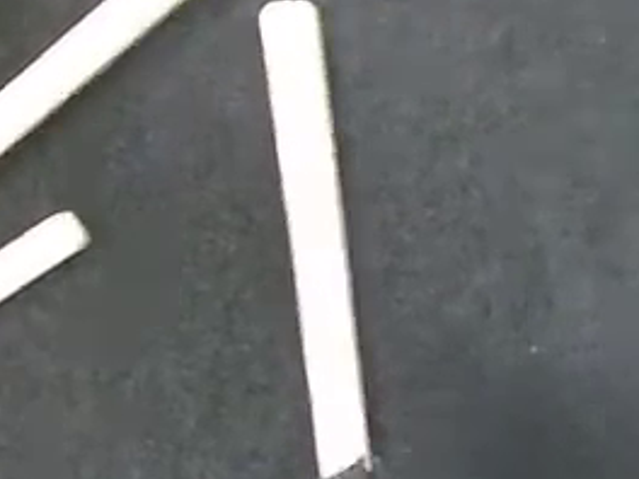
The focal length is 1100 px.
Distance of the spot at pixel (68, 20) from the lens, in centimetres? Approx. 18.1 centimetres
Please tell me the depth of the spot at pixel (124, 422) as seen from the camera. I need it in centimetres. Approx. 16.3 centimetres
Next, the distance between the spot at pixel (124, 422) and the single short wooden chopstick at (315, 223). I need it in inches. Approx. 1.6 inches
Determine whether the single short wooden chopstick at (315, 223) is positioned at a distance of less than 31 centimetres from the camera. Yes
